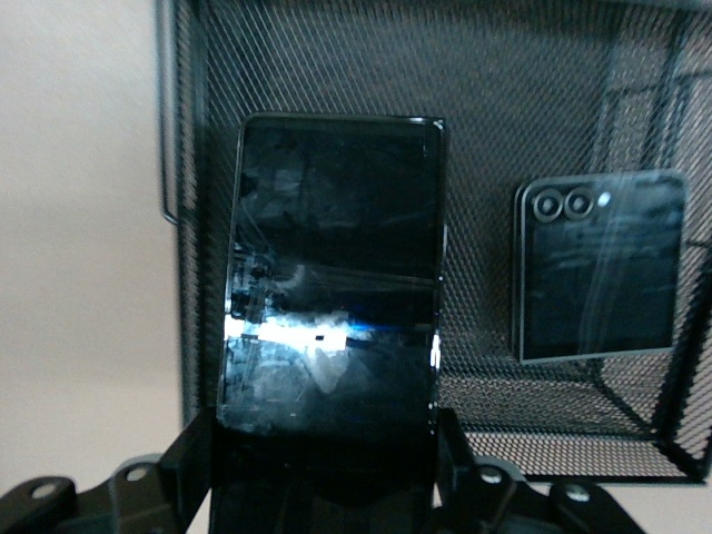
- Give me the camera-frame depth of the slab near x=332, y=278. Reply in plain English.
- The slab near x=332, y=278 has a depth from the camera of 140 millimetres.
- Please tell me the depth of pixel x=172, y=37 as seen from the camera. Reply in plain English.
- Pixel x=172, y=37 has a depth from the camera of 154 millimetres.
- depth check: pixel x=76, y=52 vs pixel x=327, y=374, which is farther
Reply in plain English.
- Between pixel x=76, y=52 and pixel x=327, y=374, the greater distance from the camera belongs to pixel x=76, y=52.
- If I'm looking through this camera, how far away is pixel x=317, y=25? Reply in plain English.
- Looking through the camera, pixel x=317, y=25 is about 187 millimetres away.
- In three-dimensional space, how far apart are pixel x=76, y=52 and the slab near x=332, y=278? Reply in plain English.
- The slab near x=332, y=278 lies at a distance from pixel x=76, y=52 of about 267 millimetres.
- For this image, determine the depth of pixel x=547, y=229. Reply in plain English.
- The distance between the lens and pixel x=547, y=229 is 180 millimetres.
